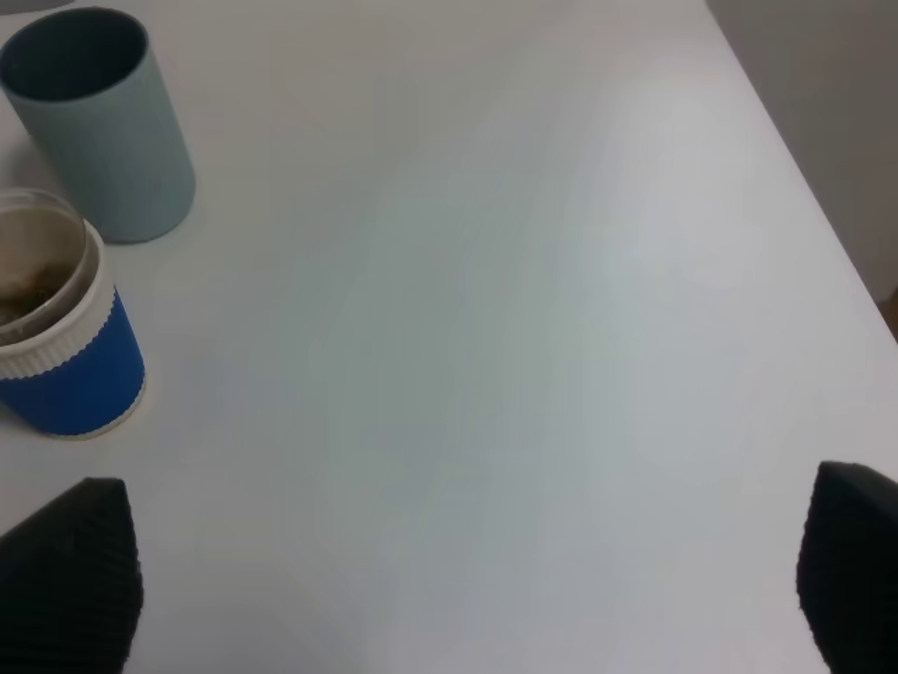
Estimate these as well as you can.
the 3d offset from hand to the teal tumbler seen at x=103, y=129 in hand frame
Left: 6.3 inches, then up: 0.6 inches, then forward: 11.8 inches
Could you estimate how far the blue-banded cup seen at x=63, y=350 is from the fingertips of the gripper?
Approximately 10.2 inches
